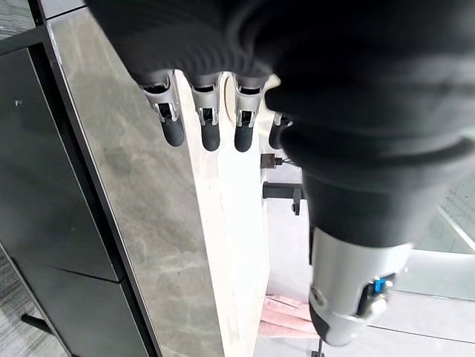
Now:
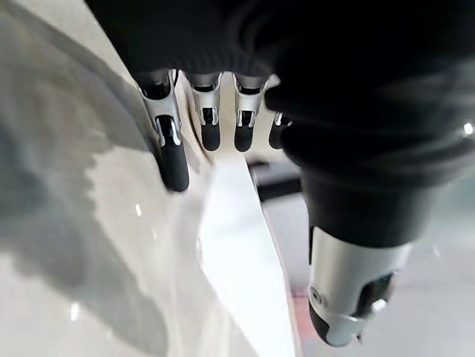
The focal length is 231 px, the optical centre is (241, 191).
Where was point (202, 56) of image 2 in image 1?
on the gripper
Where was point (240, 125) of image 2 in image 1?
on the gripper
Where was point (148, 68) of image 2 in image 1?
on the gripper
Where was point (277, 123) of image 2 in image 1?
on the gripper
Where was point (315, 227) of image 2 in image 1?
on the gripper
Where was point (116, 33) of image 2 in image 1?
on the gripper
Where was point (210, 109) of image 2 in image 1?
on the gripper
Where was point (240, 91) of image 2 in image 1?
on the gripper
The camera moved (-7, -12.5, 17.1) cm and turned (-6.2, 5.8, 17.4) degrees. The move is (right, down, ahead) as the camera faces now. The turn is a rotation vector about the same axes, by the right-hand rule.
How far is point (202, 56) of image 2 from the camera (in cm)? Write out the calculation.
In image 1: it moves with the camera, so can't triangulate
Depth ≈ 6.6 cm
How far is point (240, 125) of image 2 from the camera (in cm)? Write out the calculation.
In image 1: it moves with the camera, so can't triangulate
Depth ≈ 17.3 cm
